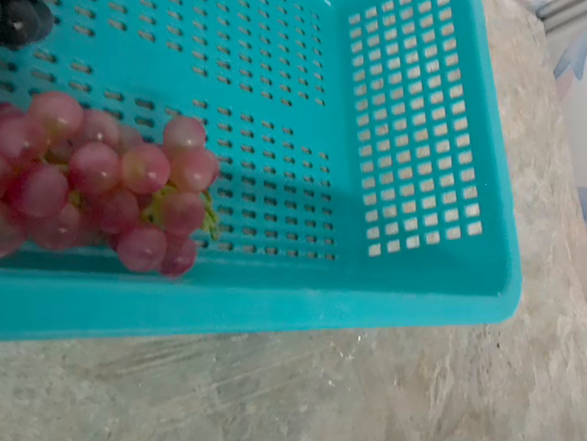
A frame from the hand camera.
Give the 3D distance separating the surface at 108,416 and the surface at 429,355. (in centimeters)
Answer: 22.6
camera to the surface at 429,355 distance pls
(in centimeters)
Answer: 40.7
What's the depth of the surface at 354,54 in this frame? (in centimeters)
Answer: 39.4
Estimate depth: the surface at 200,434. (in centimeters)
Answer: 28.5
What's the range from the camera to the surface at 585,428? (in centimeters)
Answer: 54.4
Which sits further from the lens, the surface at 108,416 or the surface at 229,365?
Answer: surface at 229,365
